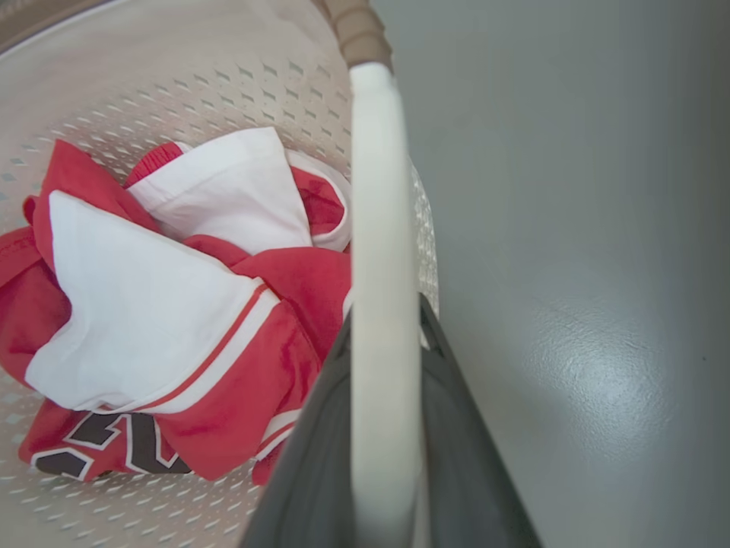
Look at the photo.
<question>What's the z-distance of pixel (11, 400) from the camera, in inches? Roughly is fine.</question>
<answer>9 in</answer>
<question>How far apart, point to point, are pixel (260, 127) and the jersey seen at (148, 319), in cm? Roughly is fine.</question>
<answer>11 cm</answer>
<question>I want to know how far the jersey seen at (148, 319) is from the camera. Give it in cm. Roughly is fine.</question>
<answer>19 cm</answer>
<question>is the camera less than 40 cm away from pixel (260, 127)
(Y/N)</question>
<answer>Y</answer>
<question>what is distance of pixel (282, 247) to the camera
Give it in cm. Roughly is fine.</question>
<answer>20 cm</answer>
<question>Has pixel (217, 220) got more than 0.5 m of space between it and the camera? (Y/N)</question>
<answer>N</answer>
